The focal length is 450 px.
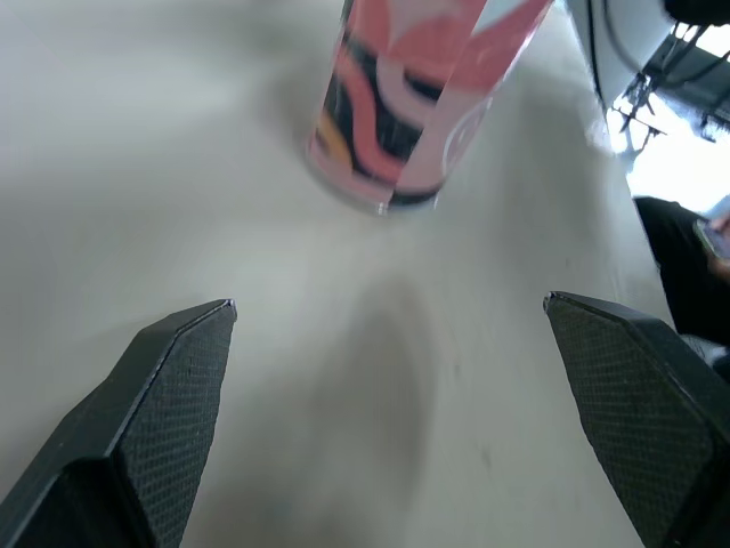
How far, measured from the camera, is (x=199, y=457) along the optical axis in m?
0.078

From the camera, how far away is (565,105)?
326 mm

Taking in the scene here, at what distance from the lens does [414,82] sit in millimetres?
136

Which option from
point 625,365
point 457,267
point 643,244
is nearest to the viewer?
point 625,365

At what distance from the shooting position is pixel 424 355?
0.131 metres

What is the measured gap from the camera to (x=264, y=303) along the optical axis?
0.124 metres

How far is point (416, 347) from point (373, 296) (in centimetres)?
2.1

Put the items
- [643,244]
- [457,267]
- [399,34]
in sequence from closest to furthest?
[399,34]
[457,267]
[643,244]

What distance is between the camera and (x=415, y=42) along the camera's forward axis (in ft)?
0.418

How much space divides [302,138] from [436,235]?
2.73 inches

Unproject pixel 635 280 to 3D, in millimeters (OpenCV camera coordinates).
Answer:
(121, 3, 200)

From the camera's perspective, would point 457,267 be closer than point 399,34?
No

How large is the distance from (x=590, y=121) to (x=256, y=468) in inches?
13.06

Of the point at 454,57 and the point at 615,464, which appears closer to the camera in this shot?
the point at 615,464

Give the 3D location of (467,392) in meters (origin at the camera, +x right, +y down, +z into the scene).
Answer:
(0.029, 0.034, 0.127)

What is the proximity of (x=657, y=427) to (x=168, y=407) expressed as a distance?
0.073 metres

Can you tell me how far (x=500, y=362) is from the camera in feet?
0.452

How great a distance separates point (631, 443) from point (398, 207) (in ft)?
0.382

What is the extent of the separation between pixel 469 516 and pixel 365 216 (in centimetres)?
10.2

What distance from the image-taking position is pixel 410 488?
104 millimetres

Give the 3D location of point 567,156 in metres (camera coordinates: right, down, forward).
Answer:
(0.119, -0.069, 0.264)

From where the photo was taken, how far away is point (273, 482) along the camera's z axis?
0.306 feet

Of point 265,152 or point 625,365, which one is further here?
point 265,152
